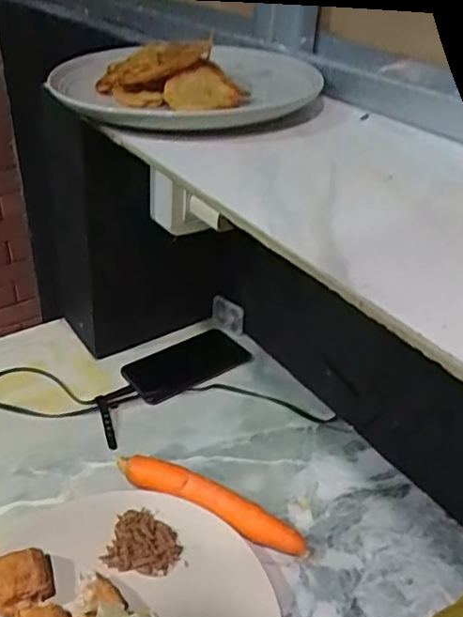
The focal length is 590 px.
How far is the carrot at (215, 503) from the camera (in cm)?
56.3
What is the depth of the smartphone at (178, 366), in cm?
73.8
